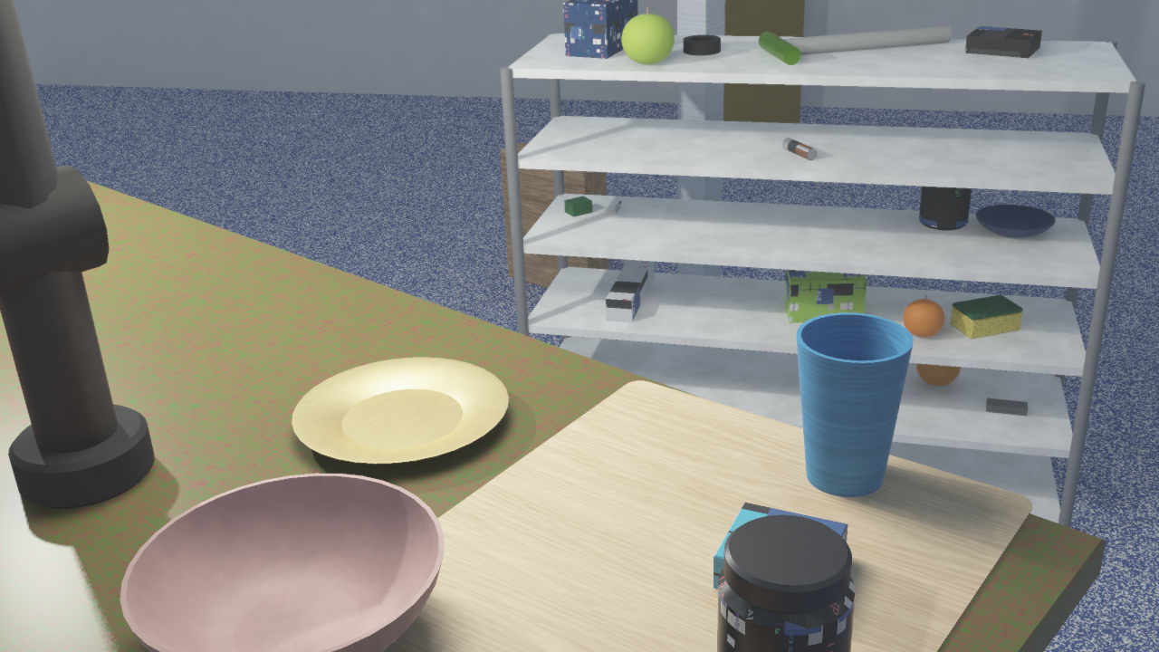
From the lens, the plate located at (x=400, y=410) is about 90.7 cm away.
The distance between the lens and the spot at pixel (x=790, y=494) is 78.8 cm.
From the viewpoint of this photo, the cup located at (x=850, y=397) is 74.2 cm away.
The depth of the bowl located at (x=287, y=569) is 72.3 cm.
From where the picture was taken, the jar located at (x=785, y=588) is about 49.8 cm away.
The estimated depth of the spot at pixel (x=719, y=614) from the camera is 53.2 cm.
